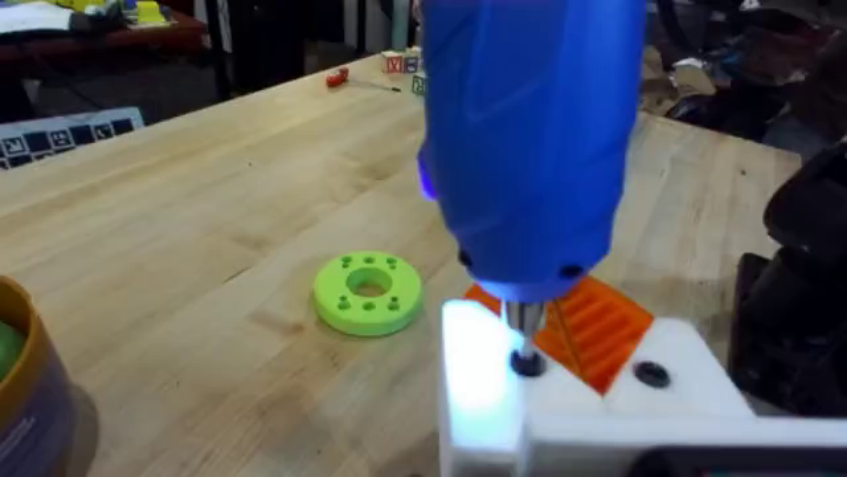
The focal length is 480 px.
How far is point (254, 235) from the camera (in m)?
0.469
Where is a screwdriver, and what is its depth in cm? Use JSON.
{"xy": [339, 77], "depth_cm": 83.1}
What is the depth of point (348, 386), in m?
0.339
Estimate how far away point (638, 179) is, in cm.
64.9
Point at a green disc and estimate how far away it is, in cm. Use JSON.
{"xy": [365, 289], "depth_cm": 41.6}
